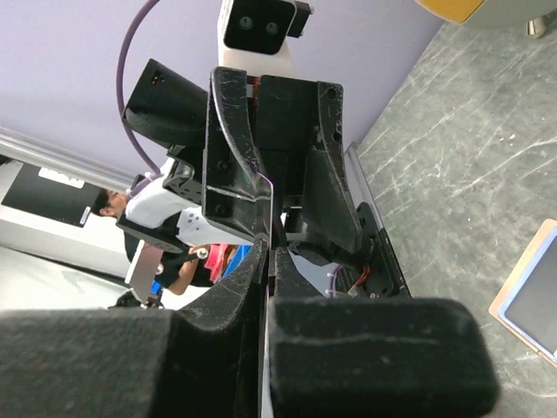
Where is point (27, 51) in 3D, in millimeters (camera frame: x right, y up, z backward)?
(-461, 277, -606)

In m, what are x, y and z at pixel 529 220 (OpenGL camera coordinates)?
(0.237, -0.014, -0.328)

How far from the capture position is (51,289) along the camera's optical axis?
255.5 centimetres

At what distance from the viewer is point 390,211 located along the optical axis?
0.546 metres

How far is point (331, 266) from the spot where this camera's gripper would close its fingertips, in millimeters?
525

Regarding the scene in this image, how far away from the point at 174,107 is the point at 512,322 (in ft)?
1.137

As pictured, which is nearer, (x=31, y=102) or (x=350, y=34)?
(x=350, y=34)

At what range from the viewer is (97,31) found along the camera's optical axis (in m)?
0.586

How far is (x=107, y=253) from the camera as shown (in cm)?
289.5

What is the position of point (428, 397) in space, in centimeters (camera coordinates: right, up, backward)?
(1.2, -1.6, -2.9)

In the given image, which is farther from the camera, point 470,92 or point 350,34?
point 350,34

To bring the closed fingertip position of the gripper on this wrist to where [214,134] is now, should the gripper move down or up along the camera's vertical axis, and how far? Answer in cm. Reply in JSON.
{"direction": "up", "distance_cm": 6.3}

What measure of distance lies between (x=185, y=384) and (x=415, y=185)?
0.516 metres

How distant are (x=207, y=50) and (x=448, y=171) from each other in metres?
0.452

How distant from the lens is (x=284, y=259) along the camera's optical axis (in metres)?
0.117

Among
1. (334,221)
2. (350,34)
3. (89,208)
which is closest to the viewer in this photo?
(334,221)

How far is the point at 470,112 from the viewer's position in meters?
0.453

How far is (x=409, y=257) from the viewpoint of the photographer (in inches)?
18.41

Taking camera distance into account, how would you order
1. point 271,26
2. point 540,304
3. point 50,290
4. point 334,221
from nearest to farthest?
1. point 334,221
2. point 271,26
3. point 540,304
4. point 50,290

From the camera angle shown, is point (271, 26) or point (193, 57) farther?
point (193, 57)

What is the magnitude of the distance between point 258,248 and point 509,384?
29.6 centimetres

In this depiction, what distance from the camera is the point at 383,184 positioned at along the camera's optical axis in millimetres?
593

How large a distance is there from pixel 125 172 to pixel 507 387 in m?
0.774

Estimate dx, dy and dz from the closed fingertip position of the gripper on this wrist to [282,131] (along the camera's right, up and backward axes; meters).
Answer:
(0.001, 0.069, -0.089)

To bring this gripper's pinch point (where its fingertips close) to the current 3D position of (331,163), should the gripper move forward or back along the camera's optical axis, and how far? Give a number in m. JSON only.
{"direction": "forward", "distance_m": 0.066}

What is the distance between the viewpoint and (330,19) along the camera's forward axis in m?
0.597

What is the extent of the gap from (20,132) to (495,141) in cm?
86.6
